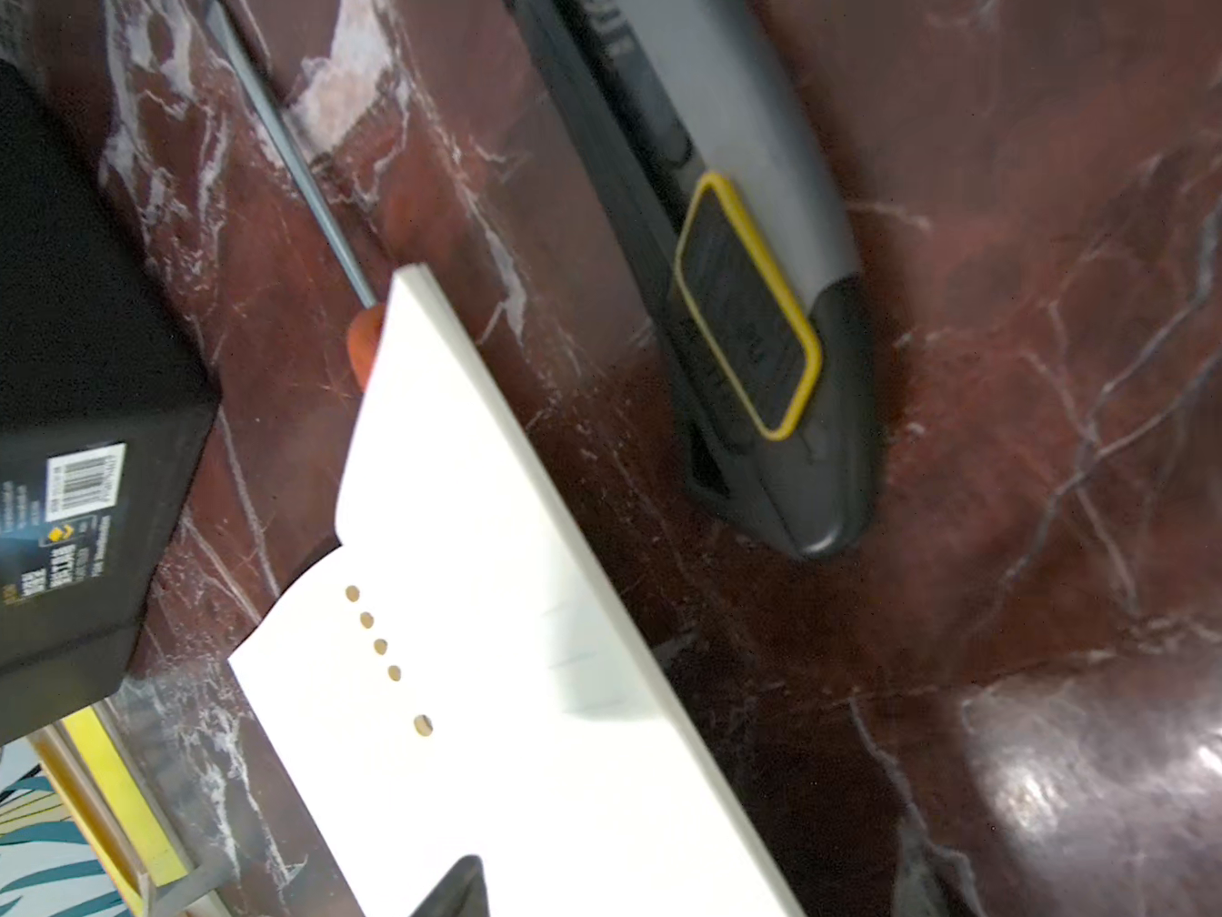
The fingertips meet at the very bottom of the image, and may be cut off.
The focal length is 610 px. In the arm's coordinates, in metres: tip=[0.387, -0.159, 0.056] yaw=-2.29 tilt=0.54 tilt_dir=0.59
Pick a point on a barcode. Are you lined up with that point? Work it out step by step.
Barcode: pixel (78, 475)
Spot straight below the gripper: (703, 865)
Error right in the image ≈ -0.237 m
Error up in the image ≈ 0.031 m
Image right, in the arm's axes = (cos(yaw), sin(yaw)) = (cos(-2.29), sin(-2.29)) = (-0.659, -0.752)
Image up, in the arm's axes = (-sin(yaw), cos(yaw)) = (0.752, -0.659)
Move = error right × image right + error up × image up = -0.237 × (-0.659, -0.752) + 0.031 × (0.752, -0.659) = (0.179, 0.158) m
Target = tip + move = (0.387, -0.159) + (0.179, 0.158) = (0.566, -0.001) m
Distance to move = √(0.179² + 0.158²) = 0.239 m
Lined up (within 0.02 m)? 0.239 ≥ 0.02, so no
